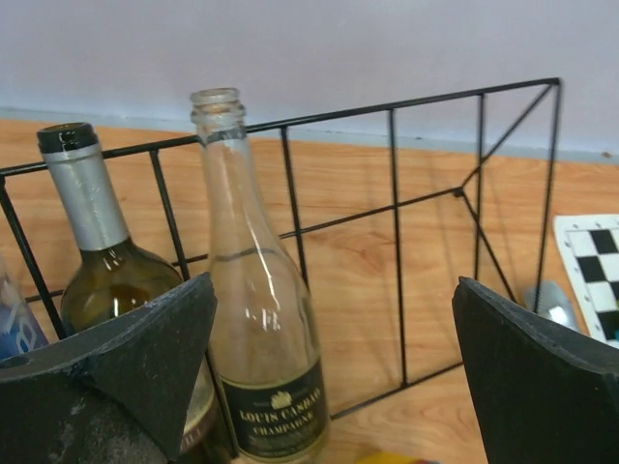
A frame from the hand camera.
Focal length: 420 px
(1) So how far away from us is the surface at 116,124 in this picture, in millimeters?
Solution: It's roughly 520 millimeters from the lens.
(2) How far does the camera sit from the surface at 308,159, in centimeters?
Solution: 52.8 centimeters or so.
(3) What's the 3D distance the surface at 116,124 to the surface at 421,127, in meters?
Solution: I'd say 0.389 meters.
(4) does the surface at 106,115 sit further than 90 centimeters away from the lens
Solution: no
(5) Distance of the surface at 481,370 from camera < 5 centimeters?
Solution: no
